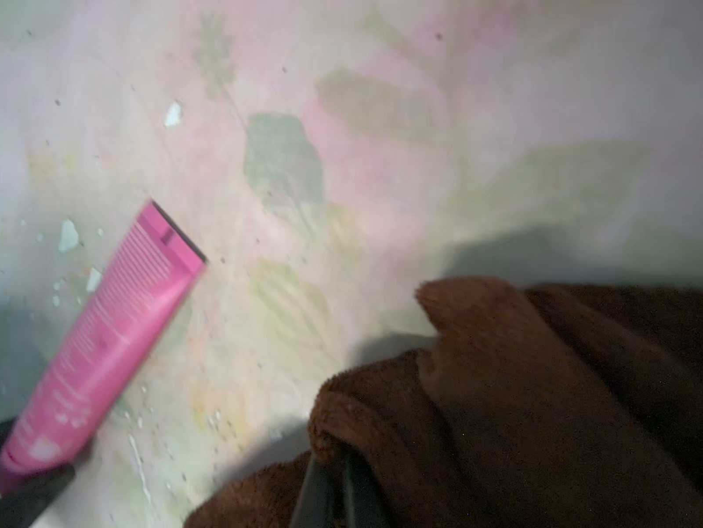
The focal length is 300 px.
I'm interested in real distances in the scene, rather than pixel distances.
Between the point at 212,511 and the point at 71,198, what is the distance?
0.18 metres

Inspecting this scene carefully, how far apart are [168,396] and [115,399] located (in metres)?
0.03

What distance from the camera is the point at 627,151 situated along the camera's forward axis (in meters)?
0.08

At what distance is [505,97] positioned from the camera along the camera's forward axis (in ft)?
0.29

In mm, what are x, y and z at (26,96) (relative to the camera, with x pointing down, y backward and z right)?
(-105, -184, -218)

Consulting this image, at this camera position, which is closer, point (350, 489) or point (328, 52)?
point (350, 489)

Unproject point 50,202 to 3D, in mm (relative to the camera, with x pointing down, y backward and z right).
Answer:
(-36, -172, -189)

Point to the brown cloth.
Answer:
(543, 388)

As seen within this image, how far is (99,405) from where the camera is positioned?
13.2 cm

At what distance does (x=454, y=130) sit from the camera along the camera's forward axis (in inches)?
3.68

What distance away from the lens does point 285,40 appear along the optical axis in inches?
4.53

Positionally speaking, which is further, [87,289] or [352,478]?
[87,289]

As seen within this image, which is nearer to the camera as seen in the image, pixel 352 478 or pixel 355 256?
pixel 352 478

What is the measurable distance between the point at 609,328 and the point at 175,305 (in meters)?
0.15

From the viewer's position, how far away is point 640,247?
0.258ft

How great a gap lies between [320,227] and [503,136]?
6.1 centimetres

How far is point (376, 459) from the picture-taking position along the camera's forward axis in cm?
6.8

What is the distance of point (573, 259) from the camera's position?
0.08 meters
